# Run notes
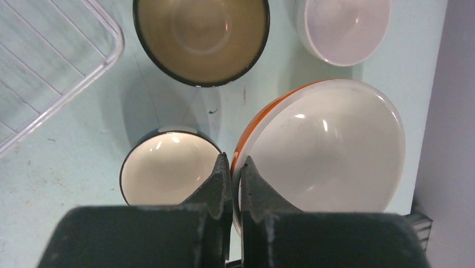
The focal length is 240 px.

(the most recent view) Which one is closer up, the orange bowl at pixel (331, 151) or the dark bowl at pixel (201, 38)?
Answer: The orange bowl.
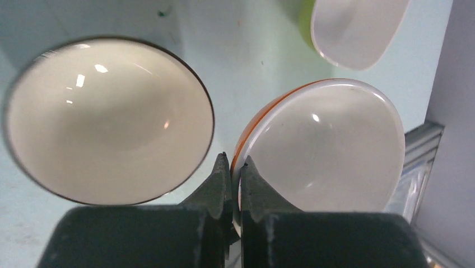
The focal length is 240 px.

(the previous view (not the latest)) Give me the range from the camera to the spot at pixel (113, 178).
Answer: 306mm.
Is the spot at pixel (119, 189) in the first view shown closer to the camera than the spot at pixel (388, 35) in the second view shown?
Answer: No.
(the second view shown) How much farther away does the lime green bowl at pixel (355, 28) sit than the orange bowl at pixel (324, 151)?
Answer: 81mm.
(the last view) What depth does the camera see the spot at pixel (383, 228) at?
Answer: 32mm.
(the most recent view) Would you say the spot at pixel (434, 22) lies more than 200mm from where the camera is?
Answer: Yes.
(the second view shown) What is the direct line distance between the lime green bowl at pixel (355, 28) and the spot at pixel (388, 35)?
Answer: 32mm.
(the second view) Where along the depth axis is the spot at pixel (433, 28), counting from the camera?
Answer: 319mm.
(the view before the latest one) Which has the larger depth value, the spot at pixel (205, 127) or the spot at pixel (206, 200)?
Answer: The spot at pixel (205, 127).
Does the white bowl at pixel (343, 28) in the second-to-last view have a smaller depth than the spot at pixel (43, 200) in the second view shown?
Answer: No.
